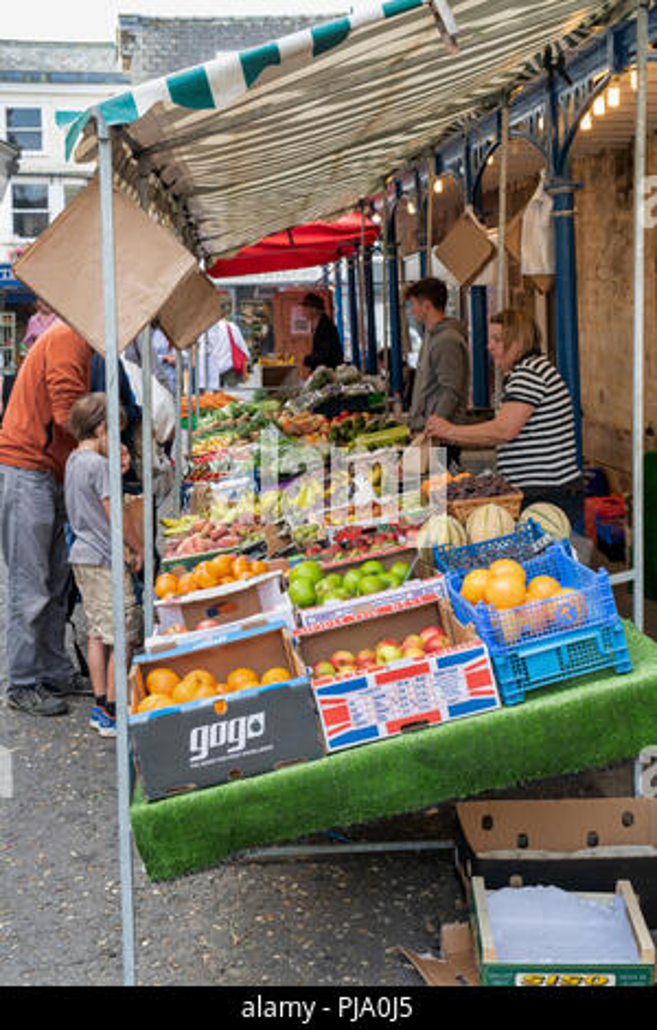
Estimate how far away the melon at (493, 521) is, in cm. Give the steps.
Edges: (466, 533), (513, 517)
Physical size ≈ 19.6 cm
Size in pixels = sqrt((513 - 466)^2 + (533 - 517)^2) = 50 px
Focal length ≈ 1150 px
Distance from the camera = focal length * physical size / size in pixels = 1150 * 19.6 / 50 = 450.8 cm
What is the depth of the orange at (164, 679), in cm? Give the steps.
Edges: (145, 681), (179, 681)
Physical size ≈ 9.9 cm
Size in pixels = 179 - 145 = 34 px
Distance from the camera = focal length * physical size / size in pixels = 1150 * 9.9 / 34 = 334.9 cm
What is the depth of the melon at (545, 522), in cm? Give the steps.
Edges: (522, 512), (570, 537)
Physical size ≈ 22.7 cm
Size in pixels = sqrt((570 - 522)^2 + (537 - 512)^2) = 54 px
Distance from the camera = focal length * physical size / size in pixels = 1150 * 22.7 / 54 = 483.4 cm
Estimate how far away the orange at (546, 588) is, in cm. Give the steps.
Edges: (526, 589), (561, 589)
Physical size ≈ 10.3 cm
Size in pixels = 561 - 526 = 35 px
Distance from the camera = focal length * physical size / size in pixels = 1150 * 10.3 / 35 = 338.4 cm
